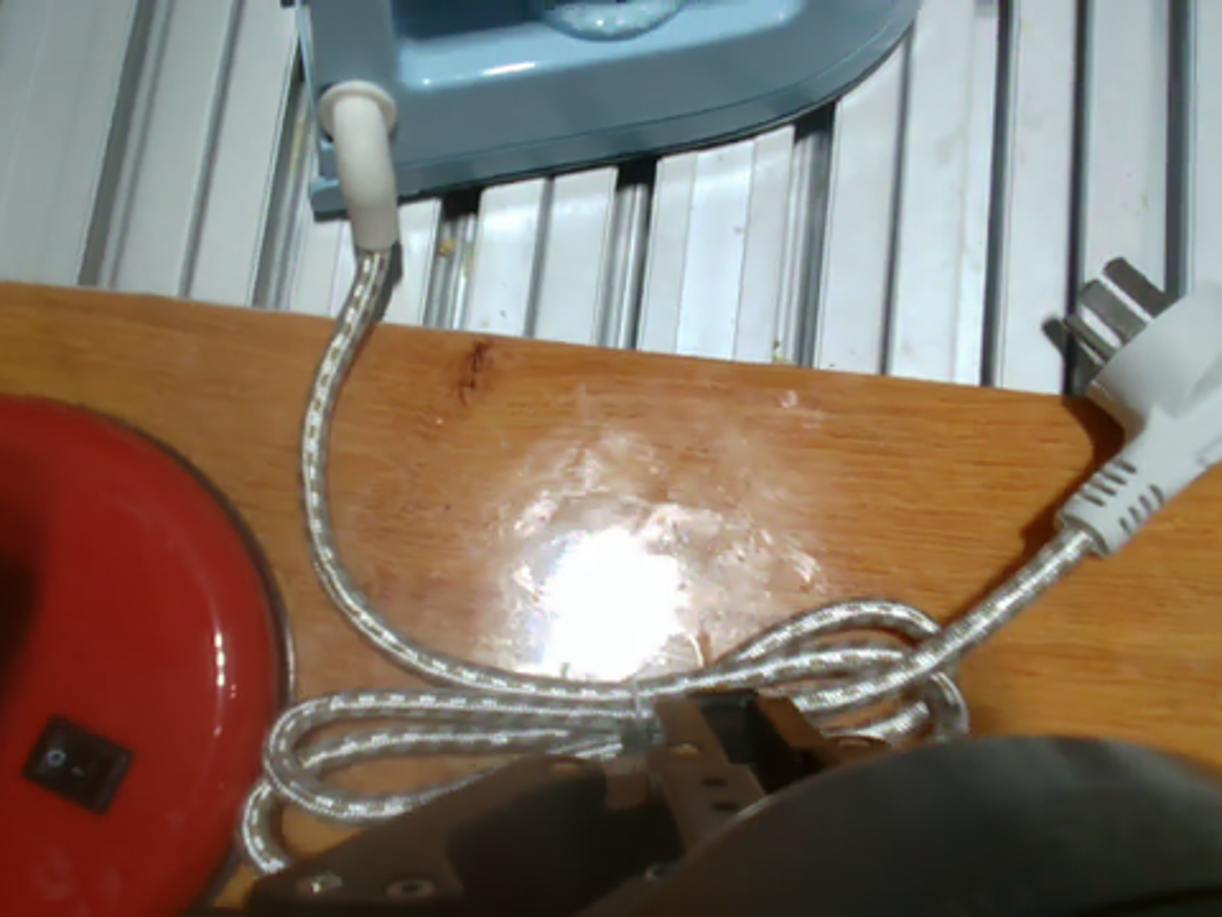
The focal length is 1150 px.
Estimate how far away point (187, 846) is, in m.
0.247
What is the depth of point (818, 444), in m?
0.286
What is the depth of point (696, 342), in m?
0.295
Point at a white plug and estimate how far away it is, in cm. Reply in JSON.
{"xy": [1185, 352], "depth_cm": 25.5}
